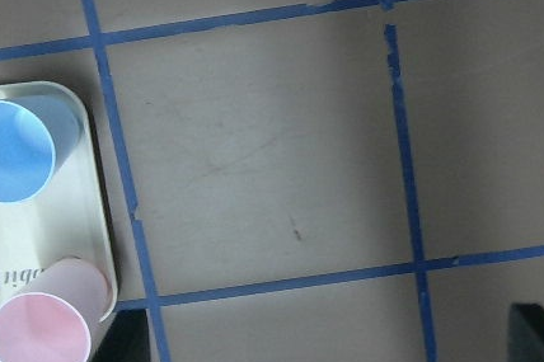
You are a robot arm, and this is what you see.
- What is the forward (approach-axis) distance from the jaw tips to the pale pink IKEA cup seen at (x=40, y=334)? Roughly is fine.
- Still 13 inches.
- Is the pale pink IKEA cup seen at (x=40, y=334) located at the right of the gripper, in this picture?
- nope
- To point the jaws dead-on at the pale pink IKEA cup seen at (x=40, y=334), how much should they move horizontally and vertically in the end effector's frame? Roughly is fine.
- Go 9 inches to the left and 7 inches down.
